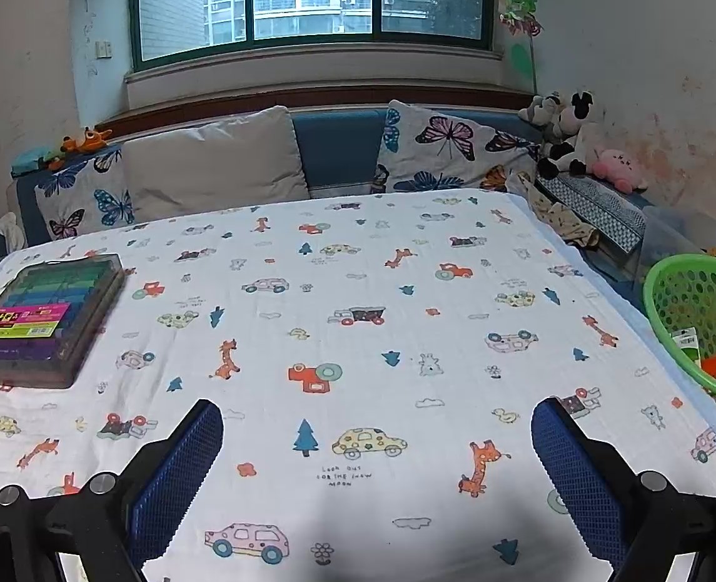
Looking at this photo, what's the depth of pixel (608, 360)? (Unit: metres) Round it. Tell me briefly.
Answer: Seen from the camera, pixel (608, 360) lies at a depth of 0.31 metres.
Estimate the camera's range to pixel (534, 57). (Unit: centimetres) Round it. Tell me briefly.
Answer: Seen from the camera, pixel (534, 57) lies at a depth of 147 centimetres.
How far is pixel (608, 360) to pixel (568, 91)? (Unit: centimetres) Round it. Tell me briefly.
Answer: The real-world distance between pixel (608, 360) and pixel (568, 91) is approximately 152 centimetres.
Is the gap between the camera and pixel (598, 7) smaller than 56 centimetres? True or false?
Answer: False
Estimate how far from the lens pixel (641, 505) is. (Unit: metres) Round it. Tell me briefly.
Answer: Looking through the camera, pixel (641, 505) is about 0.05 metres away.
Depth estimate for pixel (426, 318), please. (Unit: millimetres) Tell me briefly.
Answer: Pixel (426, 318) has a depth from the camera of 377 millimetres.
